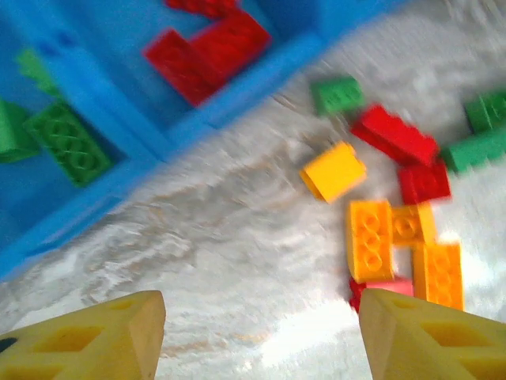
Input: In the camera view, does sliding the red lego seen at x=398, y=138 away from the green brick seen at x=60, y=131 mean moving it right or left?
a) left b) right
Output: b) right
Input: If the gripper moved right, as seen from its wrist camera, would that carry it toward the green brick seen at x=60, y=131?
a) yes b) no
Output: b) no
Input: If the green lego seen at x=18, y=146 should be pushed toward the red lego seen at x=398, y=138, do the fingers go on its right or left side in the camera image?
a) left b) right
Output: a) left
